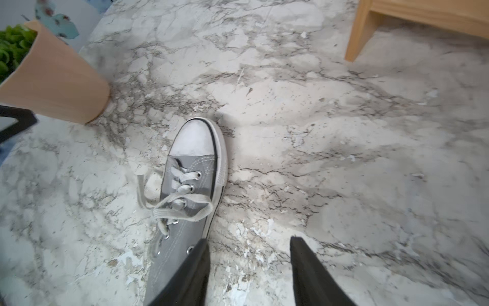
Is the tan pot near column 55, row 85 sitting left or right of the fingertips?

Left.

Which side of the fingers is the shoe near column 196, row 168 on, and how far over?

Left 0.059 m.

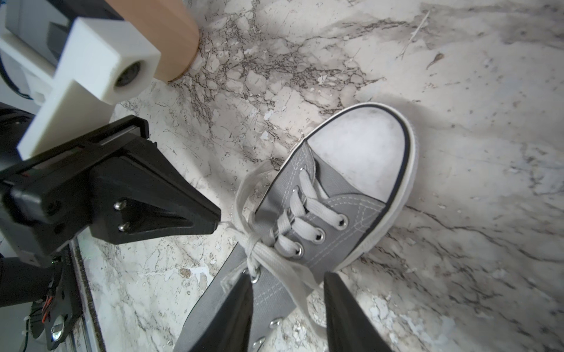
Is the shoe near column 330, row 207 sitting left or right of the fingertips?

Right.

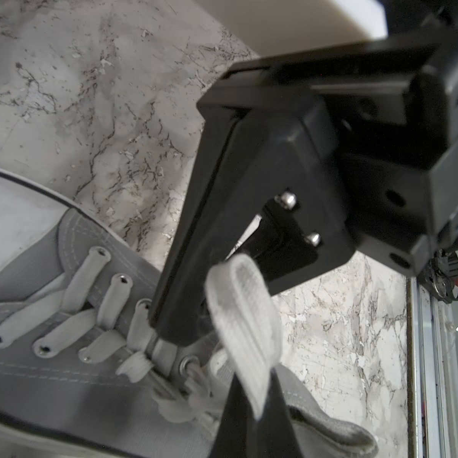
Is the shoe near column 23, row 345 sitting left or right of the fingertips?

Left.

